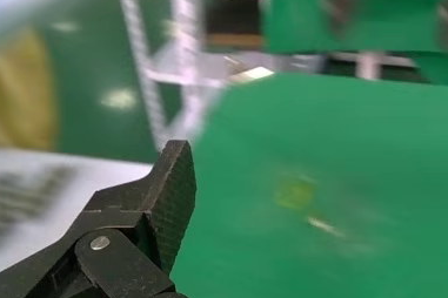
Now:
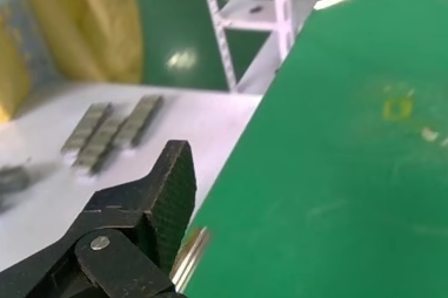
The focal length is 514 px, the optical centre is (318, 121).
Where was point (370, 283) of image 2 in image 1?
out of view
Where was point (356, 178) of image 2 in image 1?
[259, 274]
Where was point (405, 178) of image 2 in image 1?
[304, 273]
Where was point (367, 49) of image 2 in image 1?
[279, 134]
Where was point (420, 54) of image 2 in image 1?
[329, 140]
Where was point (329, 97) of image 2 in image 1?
[239, 185]
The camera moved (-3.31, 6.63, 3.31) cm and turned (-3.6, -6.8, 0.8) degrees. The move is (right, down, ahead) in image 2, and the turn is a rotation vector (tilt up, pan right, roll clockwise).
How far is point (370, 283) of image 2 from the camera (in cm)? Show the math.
In image 1: out of view, so can't triangulate
Depth by eye ~ 41.1 cm
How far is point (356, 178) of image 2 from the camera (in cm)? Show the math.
In image 1: (259, 274)
Lens distortion: small
With the camera's turn undone = (259, 274) rotated by (3.6, 6.8, -0.8) degrees = (323, 239)
Parallax in y = 239 - 178 = 61 px
Pixels from centre = 239 - 121 = 118 px
Depth = (focal length * move down - pixels from centre * move ahead) / parallax = (514 * 6.63 - 118 * 3.31) / 61 = (3407.82 - 390.58) / 61 = 3017.24 / 61 = 49.5 cm
